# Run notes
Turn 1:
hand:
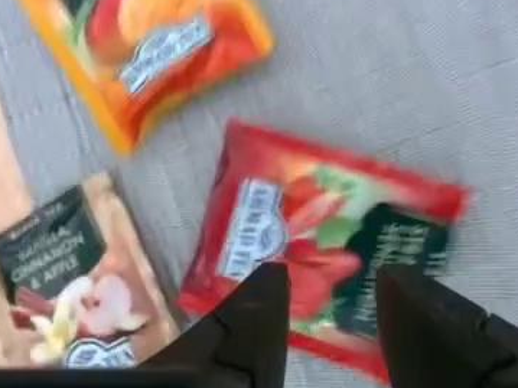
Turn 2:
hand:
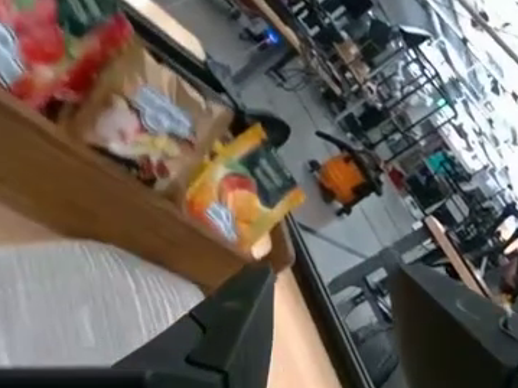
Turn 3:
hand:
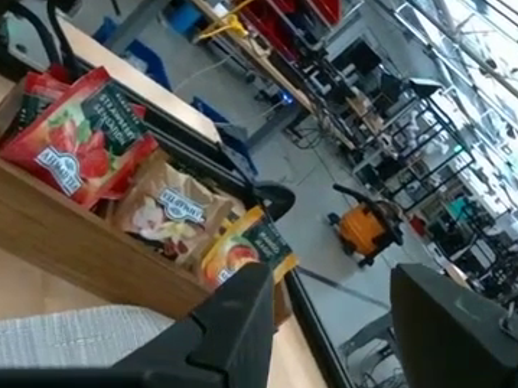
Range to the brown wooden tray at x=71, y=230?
Its depth is about 28.5 centimetres.
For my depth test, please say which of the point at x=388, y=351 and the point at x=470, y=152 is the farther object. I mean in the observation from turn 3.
The point at x=470, y=152, I'd say.
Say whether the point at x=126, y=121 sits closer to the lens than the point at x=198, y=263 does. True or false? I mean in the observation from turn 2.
True.
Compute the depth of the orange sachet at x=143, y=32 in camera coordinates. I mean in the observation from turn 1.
I'd say 15.7 centimetres.
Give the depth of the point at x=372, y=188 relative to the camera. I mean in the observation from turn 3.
Looks like 474.9 centimetres.
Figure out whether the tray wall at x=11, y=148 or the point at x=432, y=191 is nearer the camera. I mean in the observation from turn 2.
Pretty sure it's the tray wall at x=11, y=148.
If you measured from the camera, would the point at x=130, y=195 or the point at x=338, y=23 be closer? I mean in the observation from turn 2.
Going with the point at x=130, y=195.
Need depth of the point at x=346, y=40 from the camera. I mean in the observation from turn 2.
It's 454.9 centimetres away.
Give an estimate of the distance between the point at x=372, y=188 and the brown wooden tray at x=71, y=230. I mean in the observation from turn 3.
Looks like 464.8 centimetres.
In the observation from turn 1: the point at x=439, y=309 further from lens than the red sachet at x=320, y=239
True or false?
False.
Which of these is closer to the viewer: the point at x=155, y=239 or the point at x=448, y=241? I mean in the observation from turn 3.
Closer: the point at x=155, y=239
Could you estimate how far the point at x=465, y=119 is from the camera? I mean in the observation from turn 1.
Maybe 13.9 centimetres.
